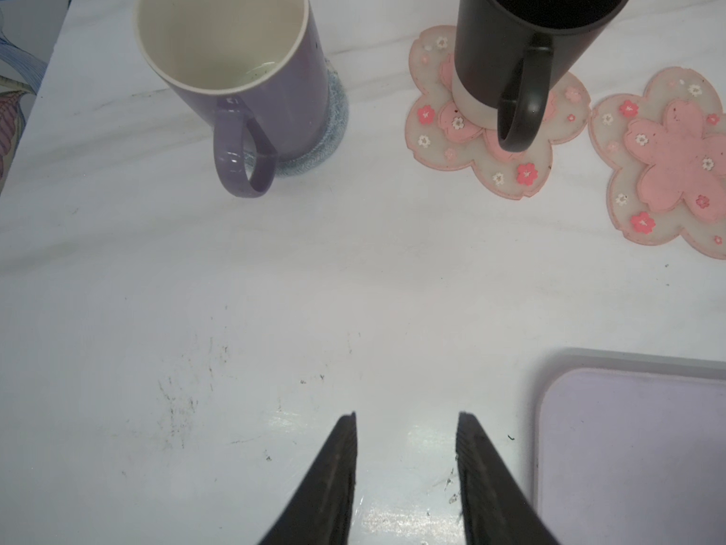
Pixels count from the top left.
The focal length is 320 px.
Q1. When the gripper slides sideways to push the black mug, which side of the gripper trails, left or right, from the camera's view?
A1. left

Q2. Relative to the black mug, which way, right or left in the camera view, is the gripper's sideways misalignment?
A2. left

